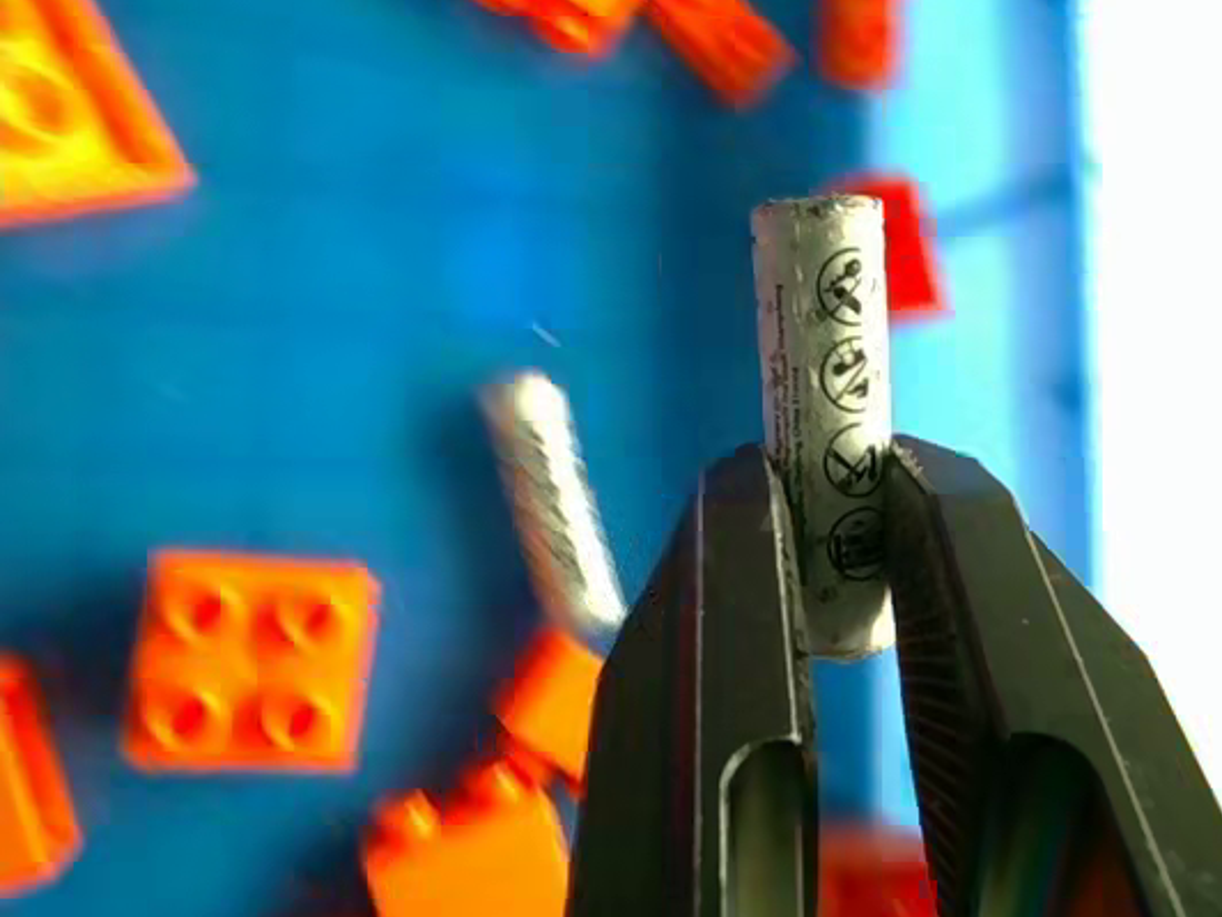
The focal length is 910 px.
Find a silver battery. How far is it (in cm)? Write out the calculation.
Location: (818, 247)
Endpoints: (816, 199), (838, 658)
Apparent size = √((838 - 816)² + (658 - 199)²) = 460 px
Actual size ≈ 4.7 cm
Distance = focal length · actual size / apparent size = 910 · 4.7 / 460 = 9.3 cm
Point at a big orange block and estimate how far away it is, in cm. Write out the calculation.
Location: (253, 656)
Endpoints: (242, 767), (260, 557)
Apparent size = √((260 - 242)² + (767 - 557)²) = 211 px
Actual size ≈ 3.1 cm
Distance = focal length · actual size / apparent size = 910 · 3.1 / 211 = 13.4 cm
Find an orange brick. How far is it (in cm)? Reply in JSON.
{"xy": [701, 12], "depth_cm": 18.5}
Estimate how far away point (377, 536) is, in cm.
15.0
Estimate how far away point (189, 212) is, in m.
0.143
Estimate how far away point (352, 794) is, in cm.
14.1
